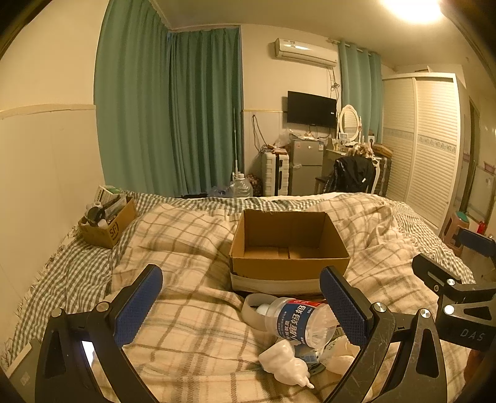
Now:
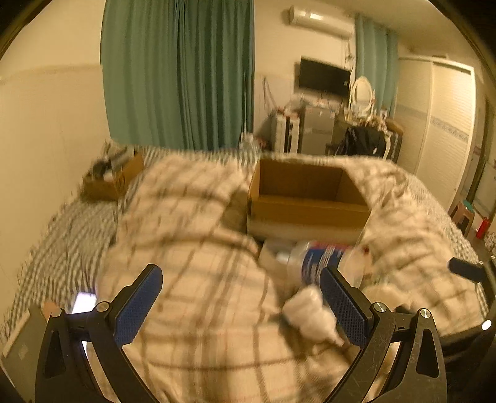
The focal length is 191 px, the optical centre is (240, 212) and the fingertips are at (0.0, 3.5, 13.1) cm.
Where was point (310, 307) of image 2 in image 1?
[281, 358]
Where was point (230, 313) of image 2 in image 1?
[212, 363]
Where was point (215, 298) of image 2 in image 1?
[199, 350]
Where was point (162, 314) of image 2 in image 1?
[154, 362]
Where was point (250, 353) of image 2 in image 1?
[229, 396]
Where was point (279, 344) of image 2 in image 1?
[256, 388]
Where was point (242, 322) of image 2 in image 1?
[222, 370]
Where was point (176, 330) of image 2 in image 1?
[165, 376]
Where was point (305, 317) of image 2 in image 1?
[276, 367]
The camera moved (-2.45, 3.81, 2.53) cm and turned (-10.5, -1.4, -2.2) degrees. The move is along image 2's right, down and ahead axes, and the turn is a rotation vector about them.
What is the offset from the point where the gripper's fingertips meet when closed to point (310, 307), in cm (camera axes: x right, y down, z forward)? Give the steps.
In image 1: (281, 358)
Lens distortion: significant, but it mostly cancels in the depth
With the camera's turn undone = (281, 358) rotated by (10.5, 1.4, 2.2) degrees = (277, 311)
Shift in x = 277 − 310 = -33 px
Pixels from centre = 277 − 240 = 37 px
Depth = (focal length × move right − pixels from centre × move ahead) / shift = (191 × (-2.45) − 37 × 2.53) / (-33) = (-467.95 − 93.61) / (-33) = -561.56 / (-33) = 17.0 cm
Right of the camera ≈ 7.2 cm
Down from the camera ≈ 9.8 cm
Offset = (right, down, depth) − fingertips = (7.2, 9.8, 17.0) − (0.0, 3.5, 13.1) = (7.2, 6.3, 3.9) cm
Would closing now pinch that exact spot? no
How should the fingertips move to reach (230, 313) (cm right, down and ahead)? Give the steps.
In image 1: (212, 363)
Lens distortion: too large to triangulate
Estimated depth ≈ 16.5 cm
Right of the camera ≈ -0.9 cm
Down from the camera ≈ 9.8 cm
Offset = (right, down, depth) − fingertips = (-0.9, 9.8, 16.5) − (0.0, 3.5, 13.1) = (-0.9, 6.3, 3.4) cm
Would closing now pinch that exact spot? no
